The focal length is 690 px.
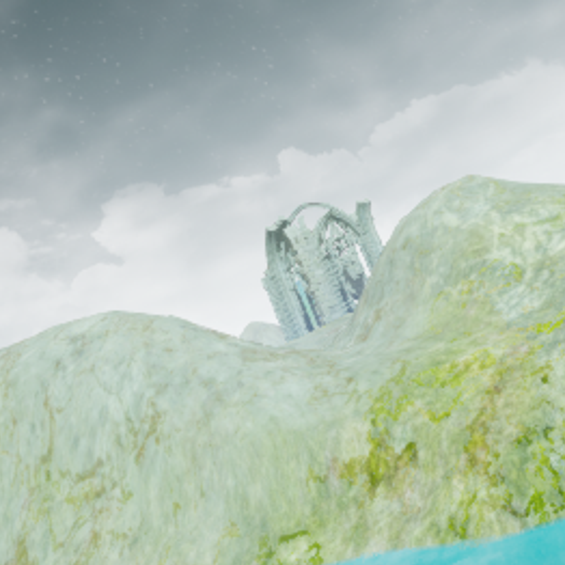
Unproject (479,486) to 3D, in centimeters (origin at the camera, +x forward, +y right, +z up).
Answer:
(1261, 347, -366)

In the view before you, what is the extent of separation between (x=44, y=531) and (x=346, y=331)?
1253 centimetres

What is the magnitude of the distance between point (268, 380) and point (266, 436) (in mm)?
2084

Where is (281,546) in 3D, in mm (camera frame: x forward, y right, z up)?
(14897, -82, -5689)

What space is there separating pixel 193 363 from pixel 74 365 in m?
4.47

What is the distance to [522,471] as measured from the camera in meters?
12.3

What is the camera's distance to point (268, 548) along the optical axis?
49.3 ft

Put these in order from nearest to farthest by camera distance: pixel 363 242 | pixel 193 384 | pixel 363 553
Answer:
pixel 363 553
pixel 193 384
pixel 363 242

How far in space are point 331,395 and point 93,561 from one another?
290 inches

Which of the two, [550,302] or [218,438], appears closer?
[550,302]

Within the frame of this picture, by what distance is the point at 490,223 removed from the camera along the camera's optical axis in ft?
65.6

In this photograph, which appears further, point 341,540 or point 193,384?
point 193,384

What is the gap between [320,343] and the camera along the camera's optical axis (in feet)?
103

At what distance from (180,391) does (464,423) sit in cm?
826

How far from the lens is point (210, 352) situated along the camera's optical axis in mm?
20149

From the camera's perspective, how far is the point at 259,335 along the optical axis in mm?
76200

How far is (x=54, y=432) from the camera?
20.6 meters

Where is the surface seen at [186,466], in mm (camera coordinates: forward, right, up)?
(17217, -2462, -4646)

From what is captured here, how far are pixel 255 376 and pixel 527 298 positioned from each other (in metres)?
7.14

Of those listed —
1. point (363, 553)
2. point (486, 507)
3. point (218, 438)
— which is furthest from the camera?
point (218, 438)

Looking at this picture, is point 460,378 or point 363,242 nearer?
point 460,378

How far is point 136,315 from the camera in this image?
23135 millimetres

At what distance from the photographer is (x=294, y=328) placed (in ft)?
172
